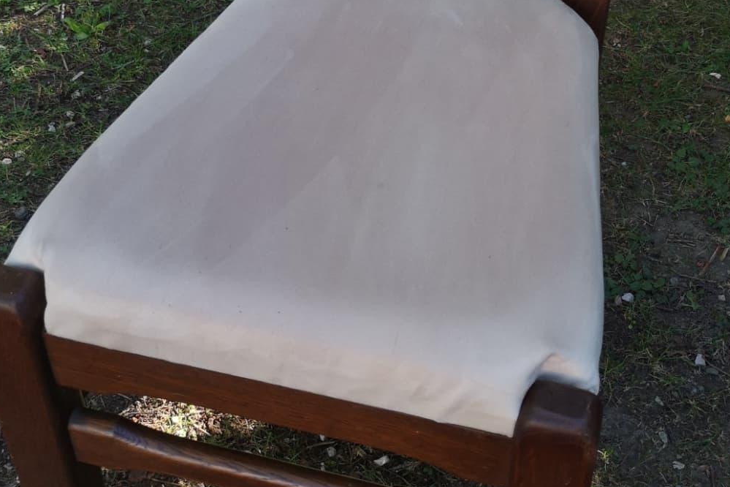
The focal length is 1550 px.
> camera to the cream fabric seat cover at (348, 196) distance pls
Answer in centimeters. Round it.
112
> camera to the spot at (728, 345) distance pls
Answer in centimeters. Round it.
156
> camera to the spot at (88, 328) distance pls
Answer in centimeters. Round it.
109
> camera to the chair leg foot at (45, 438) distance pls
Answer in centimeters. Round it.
116
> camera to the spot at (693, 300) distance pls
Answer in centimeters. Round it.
160
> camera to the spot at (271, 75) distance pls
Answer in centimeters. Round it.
121
